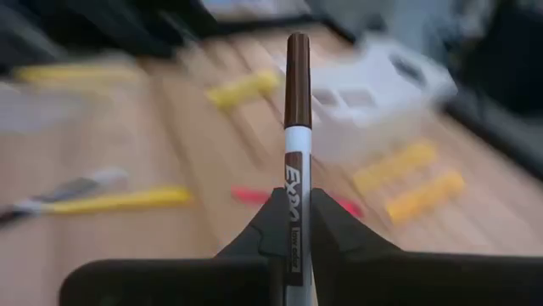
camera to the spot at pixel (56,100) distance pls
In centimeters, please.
35.2cm or so.
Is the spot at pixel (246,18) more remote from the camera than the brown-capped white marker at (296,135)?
Yes.
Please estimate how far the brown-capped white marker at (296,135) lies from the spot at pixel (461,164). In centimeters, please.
Around 34.5cm, point to point.
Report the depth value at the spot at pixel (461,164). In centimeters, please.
Around 35.1cm.
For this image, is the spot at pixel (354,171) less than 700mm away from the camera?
Yes.
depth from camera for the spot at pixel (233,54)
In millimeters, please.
It's roughly 504mm from the lens.
